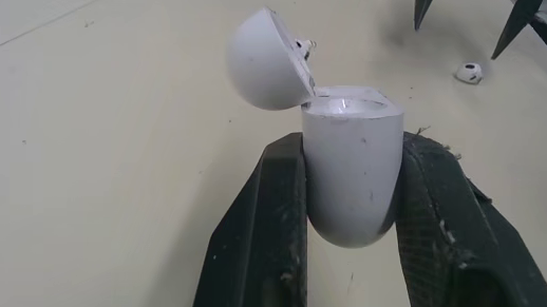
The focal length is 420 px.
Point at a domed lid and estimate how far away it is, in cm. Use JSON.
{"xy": [268, 57], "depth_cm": 7.8}
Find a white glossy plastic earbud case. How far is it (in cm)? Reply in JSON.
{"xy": [350, 164], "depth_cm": 7.4}
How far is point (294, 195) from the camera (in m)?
0.068
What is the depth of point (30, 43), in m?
0.269
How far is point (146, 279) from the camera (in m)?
0.151
